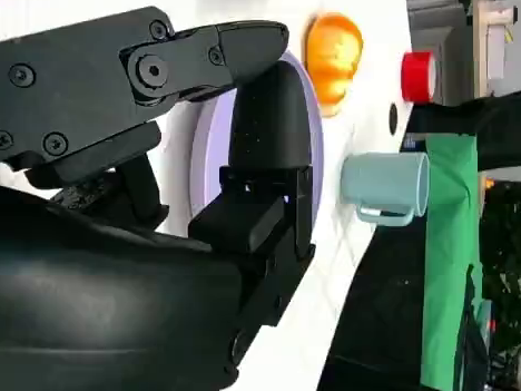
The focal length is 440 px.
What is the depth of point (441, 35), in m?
2.021
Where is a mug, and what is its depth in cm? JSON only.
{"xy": [389, 185], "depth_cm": 52.0}
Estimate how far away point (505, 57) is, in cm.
197.6
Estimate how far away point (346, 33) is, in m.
0.429
